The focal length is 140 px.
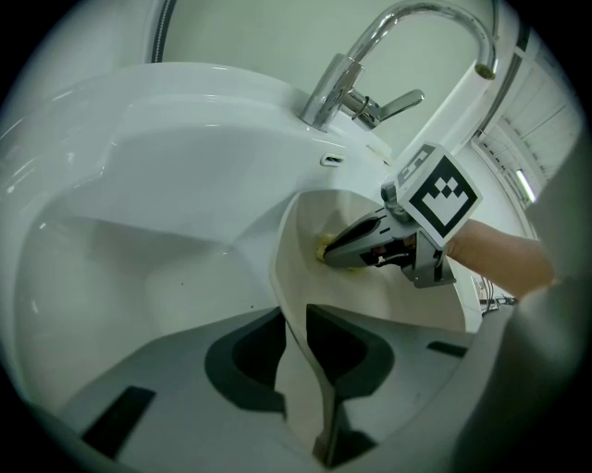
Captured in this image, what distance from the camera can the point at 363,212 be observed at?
249 mm

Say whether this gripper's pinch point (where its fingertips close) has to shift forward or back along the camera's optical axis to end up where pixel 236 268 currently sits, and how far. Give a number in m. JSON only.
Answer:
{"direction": "forward", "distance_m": 0.050}

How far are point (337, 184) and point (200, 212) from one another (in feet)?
0.672

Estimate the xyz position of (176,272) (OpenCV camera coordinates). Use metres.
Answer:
(-0.128, 0.038, 0.121)

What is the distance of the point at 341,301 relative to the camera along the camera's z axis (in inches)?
7.16

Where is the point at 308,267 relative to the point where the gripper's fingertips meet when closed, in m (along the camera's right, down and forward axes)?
(0.010, -0.010, 0.088)

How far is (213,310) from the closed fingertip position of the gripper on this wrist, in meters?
0.099

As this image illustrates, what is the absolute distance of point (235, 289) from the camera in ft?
0.485

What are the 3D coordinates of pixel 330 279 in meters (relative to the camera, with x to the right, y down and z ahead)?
(0.052, 0.063, 0.201)

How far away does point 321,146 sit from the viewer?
14.7 centimetres

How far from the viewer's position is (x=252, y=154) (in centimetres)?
10.6

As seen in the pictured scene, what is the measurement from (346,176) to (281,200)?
13.6cm

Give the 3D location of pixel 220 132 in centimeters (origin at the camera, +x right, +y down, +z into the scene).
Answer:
(-5.2, -7.4, 7.7)

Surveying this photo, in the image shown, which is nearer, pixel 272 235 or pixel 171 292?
pixel 171 292

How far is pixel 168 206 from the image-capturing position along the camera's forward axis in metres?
0.086

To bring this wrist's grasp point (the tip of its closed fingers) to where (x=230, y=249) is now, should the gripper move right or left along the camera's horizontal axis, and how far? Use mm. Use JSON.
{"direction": "left", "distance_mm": 89}

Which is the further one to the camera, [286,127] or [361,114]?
[361,114]

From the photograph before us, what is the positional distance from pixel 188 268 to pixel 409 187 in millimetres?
223

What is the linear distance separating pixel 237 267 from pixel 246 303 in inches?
1.74

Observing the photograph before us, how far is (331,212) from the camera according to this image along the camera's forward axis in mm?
229

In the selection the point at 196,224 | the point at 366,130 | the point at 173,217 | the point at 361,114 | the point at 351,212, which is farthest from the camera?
the point at 351,212

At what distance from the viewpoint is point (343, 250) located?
0.550ft

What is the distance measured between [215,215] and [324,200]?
6.06 inches

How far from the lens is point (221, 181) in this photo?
10.5cm

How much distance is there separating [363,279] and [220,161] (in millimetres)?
252

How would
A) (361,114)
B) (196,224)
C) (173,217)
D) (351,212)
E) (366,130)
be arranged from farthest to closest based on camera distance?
(351,212) > (366,130) > (361,114) > (196,224) > (173,217)

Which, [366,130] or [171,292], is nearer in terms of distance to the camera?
[171,292]
